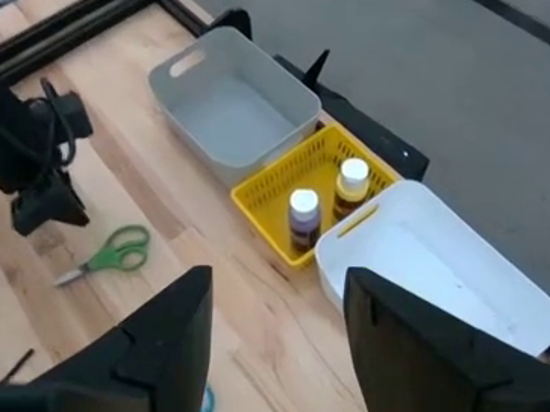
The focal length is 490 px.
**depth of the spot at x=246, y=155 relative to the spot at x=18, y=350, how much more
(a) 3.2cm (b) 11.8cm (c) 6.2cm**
b

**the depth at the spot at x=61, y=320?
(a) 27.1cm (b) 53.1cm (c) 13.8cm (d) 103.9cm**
b

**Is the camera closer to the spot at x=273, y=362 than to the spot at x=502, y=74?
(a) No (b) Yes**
b

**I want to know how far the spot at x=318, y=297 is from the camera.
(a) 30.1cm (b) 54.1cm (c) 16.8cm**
b

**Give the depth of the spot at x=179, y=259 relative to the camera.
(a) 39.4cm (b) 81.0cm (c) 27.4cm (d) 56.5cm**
d

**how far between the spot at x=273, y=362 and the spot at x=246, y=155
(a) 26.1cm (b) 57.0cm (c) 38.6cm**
a

